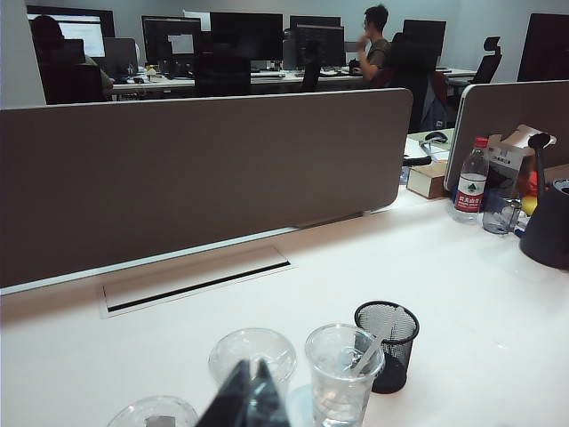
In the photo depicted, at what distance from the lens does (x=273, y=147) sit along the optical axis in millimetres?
902

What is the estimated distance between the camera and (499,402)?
1.877 ft

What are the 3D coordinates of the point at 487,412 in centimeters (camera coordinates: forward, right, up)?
(55.8, 26.9, -27.2)

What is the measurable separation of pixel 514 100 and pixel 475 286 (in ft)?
2.01

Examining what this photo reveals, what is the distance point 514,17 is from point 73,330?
4.92 meters

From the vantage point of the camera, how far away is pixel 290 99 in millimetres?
876

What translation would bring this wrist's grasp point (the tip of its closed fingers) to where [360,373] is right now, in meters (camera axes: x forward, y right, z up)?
(0.373, 0.088, -0.145)

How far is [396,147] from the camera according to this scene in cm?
108.3

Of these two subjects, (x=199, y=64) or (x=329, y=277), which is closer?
(x=329, y=277)

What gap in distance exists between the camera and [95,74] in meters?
2.76

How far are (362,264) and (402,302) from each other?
0.14 meters

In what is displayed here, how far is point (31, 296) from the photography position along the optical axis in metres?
0.77

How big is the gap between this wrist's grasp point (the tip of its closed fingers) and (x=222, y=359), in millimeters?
366

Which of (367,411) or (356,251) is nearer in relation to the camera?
(367,411)

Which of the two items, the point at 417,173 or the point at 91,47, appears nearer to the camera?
the point at 417,173

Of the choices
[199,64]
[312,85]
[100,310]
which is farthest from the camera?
[199,64]

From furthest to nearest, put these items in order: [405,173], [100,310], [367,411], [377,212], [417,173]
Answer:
[405,173], [417,173], [377,212], [100,310], [367,411]

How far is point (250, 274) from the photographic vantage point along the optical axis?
2.795 ft

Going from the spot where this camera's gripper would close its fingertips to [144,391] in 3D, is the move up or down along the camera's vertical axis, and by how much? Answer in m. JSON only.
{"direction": "down", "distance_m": 0.214}

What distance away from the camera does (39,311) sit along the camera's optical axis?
72.6 cm

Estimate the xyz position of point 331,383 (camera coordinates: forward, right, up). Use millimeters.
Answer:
(462, 45, -193)

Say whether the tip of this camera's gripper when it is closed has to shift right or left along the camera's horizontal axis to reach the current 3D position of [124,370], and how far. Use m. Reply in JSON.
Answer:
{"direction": "left", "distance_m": 0.243}

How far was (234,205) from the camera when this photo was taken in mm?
917

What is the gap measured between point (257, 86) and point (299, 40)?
0.72m

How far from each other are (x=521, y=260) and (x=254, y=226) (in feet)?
2.04

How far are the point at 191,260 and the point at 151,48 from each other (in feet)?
11.82

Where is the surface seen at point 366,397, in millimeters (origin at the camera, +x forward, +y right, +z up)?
(490, 90, -221)
